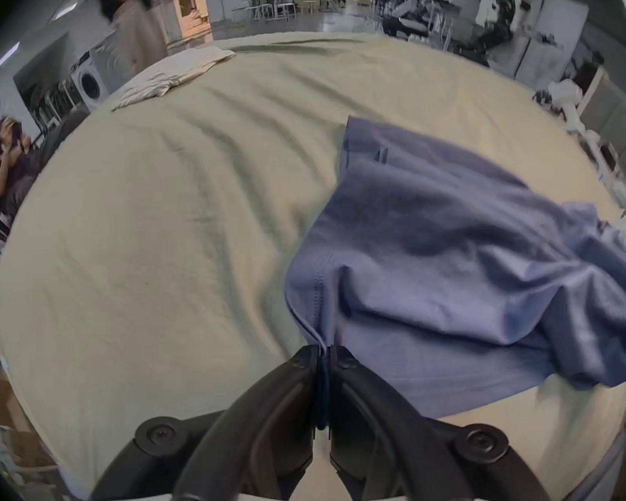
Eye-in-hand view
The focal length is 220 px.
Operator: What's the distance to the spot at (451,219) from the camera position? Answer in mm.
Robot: roughly 134 mm
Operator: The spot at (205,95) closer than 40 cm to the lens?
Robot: yes
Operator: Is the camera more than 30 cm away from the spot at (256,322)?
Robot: no
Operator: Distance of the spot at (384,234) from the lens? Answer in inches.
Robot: roughly 5.6 in
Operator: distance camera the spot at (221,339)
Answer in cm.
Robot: roughly 12.0 cm
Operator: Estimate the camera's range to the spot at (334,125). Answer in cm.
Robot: roughly 20.0 cm
